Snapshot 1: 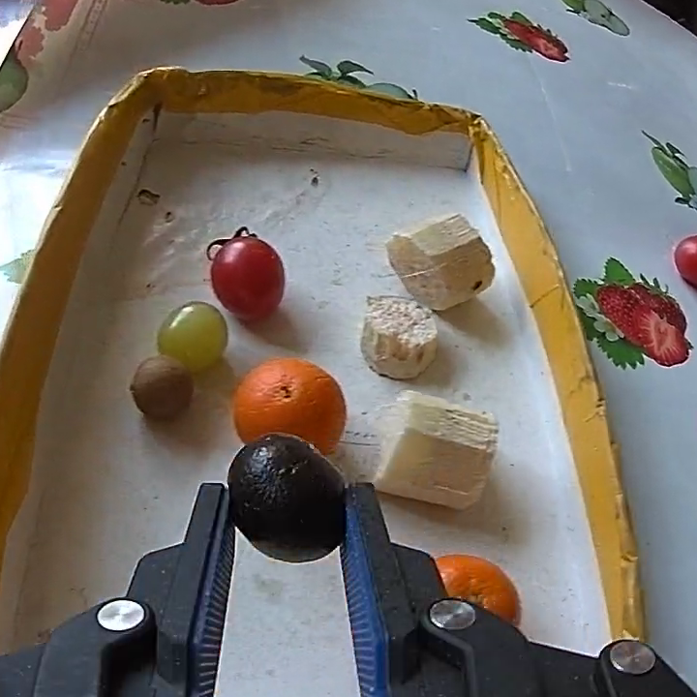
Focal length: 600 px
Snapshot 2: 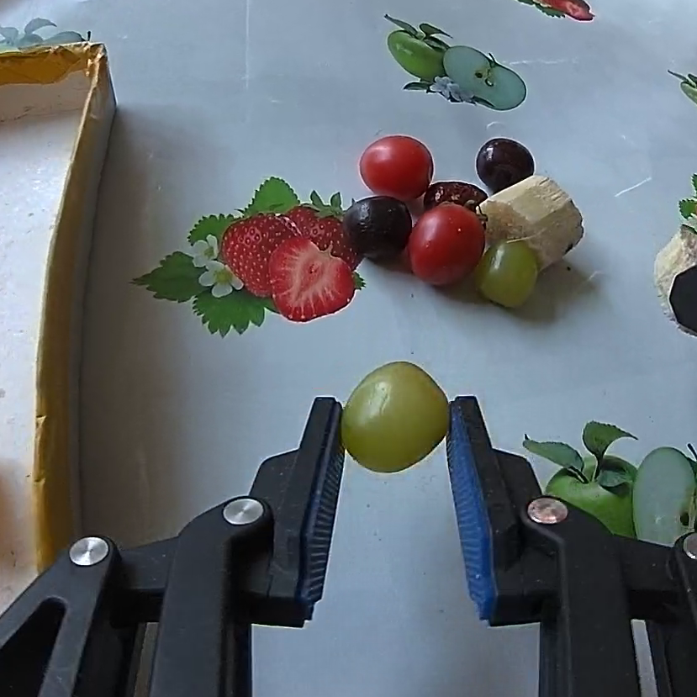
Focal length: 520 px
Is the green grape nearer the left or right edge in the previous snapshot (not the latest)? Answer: left
